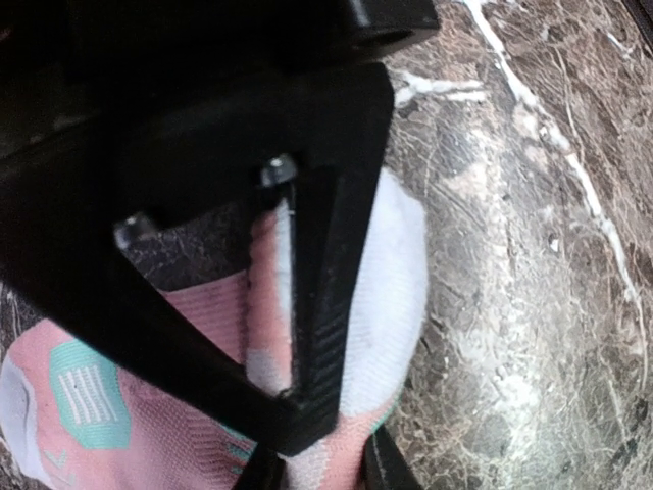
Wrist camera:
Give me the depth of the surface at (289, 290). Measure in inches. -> 2.9 inches or so.
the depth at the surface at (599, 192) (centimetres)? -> About 9.8 centimetres from the camera.
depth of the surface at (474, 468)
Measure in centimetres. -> 9.3 centimetres or so.
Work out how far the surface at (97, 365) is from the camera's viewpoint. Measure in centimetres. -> Roughly 10.3 centimetres from the viewpoint.
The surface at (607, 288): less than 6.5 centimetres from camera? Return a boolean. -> false
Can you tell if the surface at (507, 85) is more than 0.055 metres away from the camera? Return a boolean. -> true
